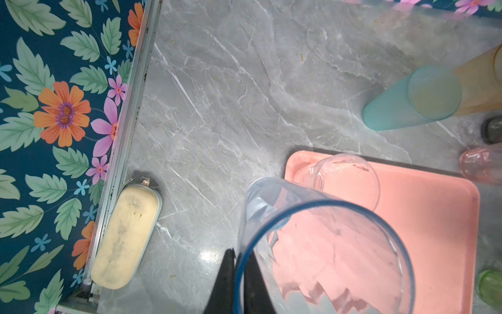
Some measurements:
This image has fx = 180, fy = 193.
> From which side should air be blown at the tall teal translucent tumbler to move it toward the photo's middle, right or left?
right
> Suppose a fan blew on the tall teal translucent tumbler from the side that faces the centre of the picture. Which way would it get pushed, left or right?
right
